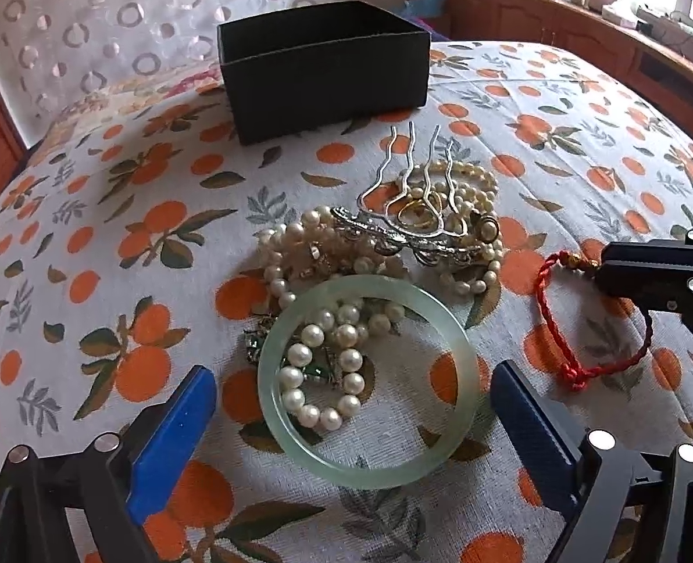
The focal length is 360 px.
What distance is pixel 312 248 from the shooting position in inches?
5.39

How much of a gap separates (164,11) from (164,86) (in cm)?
88.4

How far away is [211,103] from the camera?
250 mm

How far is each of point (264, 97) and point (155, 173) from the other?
0.086 meters

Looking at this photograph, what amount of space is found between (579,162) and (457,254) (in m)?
0.137

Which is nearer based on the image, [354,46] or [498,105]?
[354,46]

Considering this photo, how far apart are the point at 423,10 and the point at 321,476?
1984 mm

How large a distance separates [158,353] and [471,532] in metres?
0.131

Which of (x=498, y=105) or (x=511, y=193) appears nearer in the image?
(x=511, y=193)

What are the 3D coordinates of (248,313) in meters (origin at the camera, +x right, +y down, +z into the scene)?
(-0.039, 0.013, 0.138)

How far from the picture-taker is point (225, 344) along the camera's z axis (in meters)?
0.130

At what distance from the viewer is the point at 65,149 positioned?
246mm

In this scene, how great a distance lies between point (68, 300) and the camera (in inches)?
5.74

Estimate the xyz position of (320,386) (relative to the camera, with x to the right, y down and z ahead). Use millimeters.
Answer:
(-9, 34, 114)

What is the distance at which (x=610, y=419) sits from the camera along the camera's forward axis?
10.0 centimetres

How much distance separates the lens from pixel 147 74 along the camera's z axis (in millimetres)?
1519

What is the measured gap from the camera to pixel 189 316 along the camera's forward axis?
0.138 metres

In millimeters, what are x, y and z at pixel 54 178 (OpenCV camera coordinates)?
(-249, -84, 219)

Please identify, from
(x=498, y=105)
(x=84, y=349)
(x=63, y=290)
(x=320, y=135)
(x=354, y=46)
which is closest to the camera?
(x=84, y=349)

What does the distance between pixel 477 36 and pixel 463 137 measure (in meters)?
1.732

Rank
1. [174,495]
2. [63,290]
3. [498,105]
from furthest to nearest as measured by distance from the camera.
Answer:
[498,105], [63,290], [174,495]

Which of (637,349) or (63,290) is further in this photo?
(63,290)

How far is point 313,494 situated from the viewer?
0.322 ft
